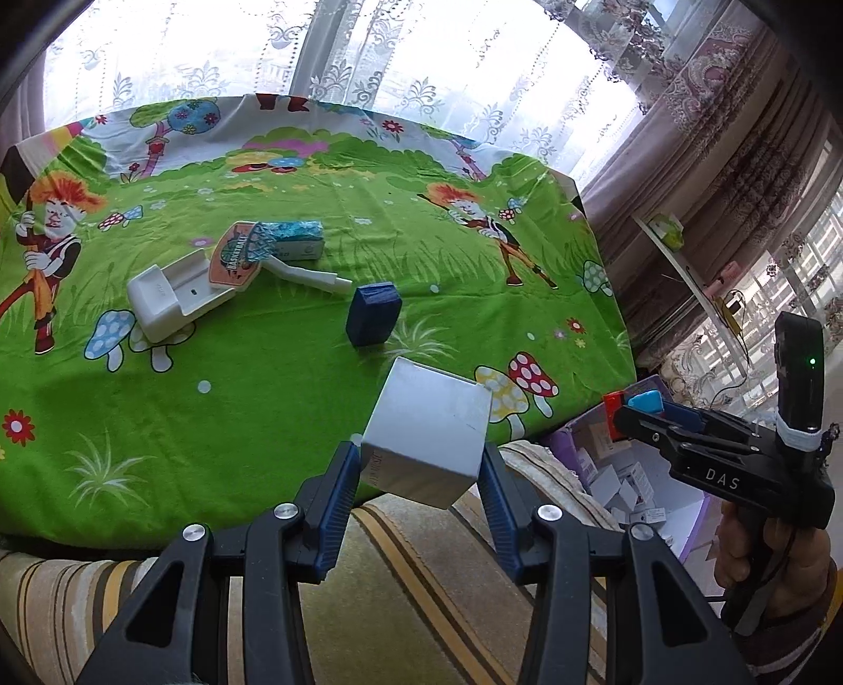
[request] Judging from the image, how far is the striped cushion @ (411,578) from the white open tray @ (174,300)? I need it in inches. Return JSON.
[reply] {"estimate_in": 9.1}
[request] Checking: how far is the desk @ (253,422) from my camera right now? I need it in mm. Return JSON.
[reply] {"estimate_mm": 191}
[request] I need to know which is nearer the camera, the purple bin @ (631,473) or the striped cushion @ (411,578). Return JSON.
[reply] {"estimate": "striped cushion"}
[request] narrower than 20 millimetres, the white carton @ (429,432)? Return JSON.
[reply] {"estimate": false}
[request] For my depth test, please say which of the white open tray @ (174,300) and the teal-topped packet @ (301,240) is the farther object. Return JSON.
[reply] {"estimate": "teal-topped packet"}
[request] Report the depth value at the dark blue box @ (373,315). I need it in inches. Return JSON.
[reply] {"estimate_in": 8.9}
